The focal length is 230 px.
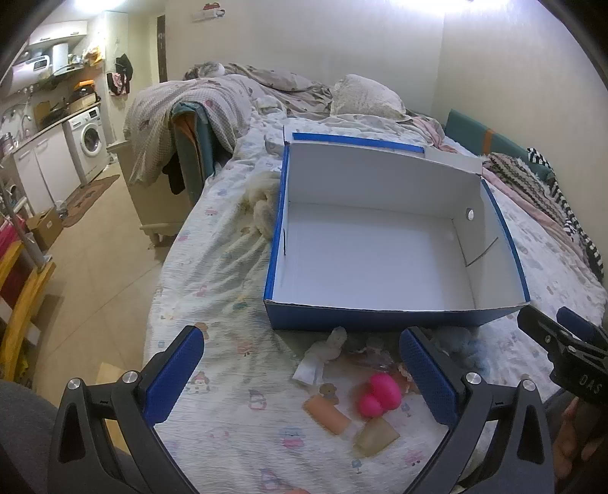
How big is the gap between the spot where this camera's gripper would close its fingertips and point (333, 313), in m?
0.08

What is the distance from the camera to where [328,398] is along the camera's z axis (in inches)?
8.95

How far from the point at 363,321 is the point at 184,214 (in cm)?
89.4

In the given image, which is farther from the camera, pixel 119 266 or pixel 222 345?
pixel 119 266

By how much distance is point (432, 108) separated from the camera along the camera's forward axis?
146.9cm

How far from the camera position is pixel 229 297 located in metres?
0.31

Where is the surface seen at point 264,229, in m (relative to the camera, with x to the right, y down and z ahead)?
(-0.061, -0.047, 0.378)

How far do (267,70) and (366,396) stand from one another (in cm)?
173.1

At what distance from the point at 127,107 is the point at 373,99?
10.344 feet

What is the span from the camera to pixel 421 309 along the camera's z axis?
0.31 meters

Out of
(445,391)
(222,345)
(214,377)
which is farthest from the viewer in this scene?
(222,345)

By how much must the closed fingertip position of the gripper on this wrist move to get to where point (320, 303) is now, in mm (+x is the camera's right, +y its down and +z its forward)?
(25, 26, 180)

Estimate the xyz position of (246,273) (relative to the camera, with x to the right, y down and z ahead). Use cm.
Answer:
(-8.4, 2.3, 34.8)

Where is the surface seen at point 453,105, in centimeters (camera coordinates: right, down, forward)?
(117.0, -118.3, 123.5)

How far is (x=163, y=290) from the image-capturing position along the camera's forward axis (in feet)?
1.04

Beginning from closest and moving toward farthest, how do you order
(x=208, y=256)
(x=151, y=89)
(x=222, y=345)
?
(x=222, y=345) → (x=208, y=256) → (x=151, y=89)

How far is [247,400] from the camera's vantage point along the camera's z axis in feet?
0.72

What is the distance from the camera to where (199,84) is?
0.58 metres

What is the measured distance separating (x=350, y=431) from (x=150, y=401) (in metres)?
0.22

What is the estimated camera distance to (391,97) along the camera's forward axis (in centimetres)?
102.2

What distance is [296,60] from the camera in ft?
3.95

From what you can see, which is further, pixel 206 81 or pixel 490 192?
pixel 206 81

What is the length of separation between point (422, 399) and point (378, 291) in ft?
0.54

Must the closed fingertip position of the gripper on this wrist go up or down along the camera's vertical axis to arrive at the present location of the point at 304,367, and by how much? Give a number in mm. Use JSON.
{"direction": "down", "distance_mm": 85}

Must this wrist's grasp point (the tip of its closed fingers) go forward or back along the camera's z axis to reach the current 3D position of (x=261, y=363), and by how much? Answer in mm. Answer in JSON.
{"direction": "forward", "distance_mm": 120}

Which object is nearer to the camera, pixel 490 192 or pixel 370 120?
pixel 490 192

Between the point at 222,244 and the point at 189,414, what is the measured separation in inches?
10.59
